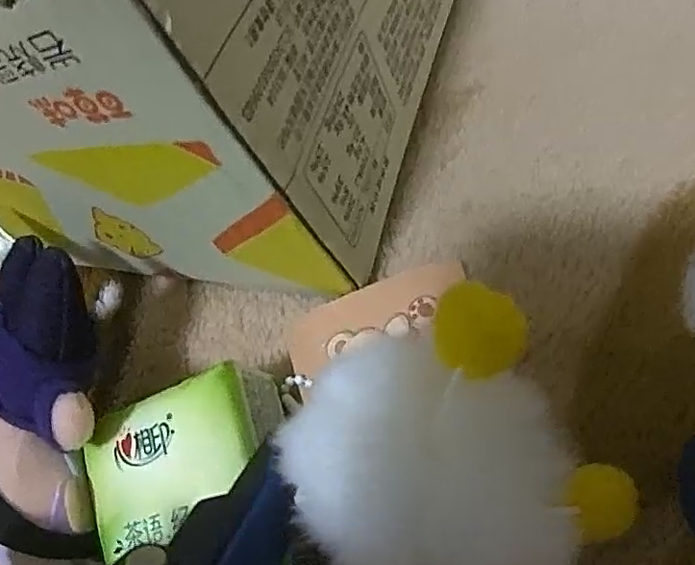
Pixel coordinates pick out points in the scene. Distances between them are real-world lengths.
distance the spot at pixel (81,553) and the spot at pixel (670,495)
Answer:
Roughly 13.8 centimeters.
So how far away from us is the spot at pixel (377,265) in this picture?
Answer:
Roughly 15.7 centimeters.
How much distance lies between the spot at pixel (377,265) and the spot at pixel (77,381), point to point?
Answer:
Roughly 8.3 centimeters.
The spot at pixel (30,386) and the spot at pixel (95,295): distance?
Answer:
Roughly 7.5 centimeters.
